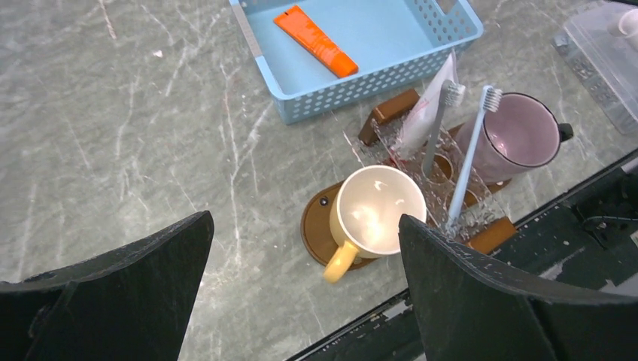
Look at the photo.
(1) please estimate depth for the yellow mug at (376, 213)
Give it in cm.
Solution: 37.2 centimeters
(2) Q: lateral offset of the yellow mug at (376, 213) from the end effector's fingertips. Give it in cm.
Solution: right: 7.2 centimeters
